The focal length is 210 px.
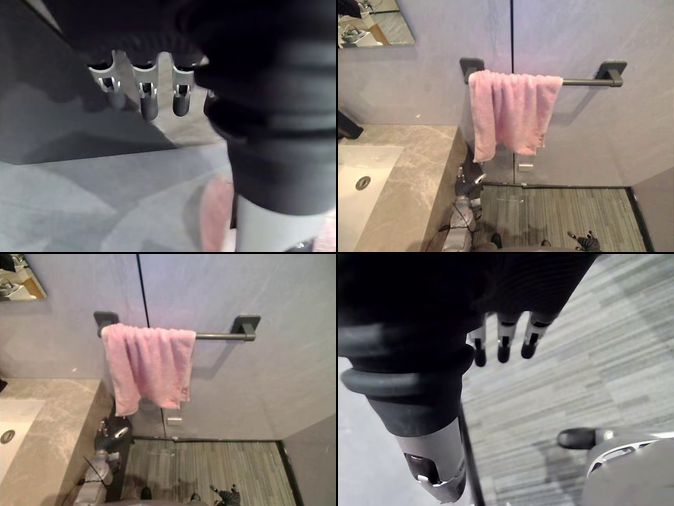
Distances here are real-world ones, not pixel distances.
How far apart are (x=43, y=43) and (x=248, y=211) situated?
5.61 inches

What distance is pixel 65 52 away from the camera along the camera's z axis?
13.3 centimetres

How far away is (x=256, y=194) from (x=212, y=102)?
0.122 ft

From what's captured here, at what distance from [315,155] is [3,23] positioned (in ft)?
0.51

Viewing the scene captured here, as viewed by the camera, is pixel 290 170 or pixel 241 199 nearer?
pixel 290 170

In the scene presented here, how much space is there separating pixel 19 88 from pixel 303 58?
0.625 ft

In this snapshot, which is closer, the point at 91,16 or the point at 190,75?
the point at 91,16

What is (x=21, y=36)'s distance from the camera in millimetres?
124

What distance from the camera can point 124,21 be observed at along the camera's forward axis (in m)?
0.08

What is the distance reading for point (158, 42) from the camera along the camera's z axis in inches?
3.21

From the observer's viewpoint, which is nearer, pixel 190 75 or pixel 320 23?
pixel 320 23

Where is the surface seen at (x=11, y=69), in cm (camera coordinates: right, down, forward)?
(-10.8, -3.8, 14.8)

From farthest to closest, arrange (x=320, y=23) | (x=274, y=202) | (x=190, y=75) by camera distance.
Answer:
(x=190, y=75), (x=274, y=202), (x=320, y=23)

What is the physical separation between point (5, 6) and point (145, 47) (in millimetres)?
78

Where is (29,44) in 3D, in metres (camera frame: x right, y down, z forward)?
(-0.082, -0.048, 0.129)

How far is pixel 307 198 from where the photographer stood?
6.4cm

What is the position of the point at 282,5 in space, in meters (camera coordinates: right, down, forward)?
(0.024, -0.025, 0.045)

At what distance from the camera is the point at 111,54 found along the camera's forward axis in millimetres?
103

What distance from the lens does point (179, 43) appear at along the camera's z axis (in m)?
0.08

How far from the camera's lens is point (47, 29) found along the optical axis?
119 millimetres

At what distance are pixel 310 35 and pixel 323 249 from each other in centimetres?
19.4

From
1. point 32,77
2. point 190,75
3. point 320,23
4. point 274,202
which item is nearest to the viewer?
point 320,23

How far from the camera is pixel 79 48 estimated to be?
0.09m
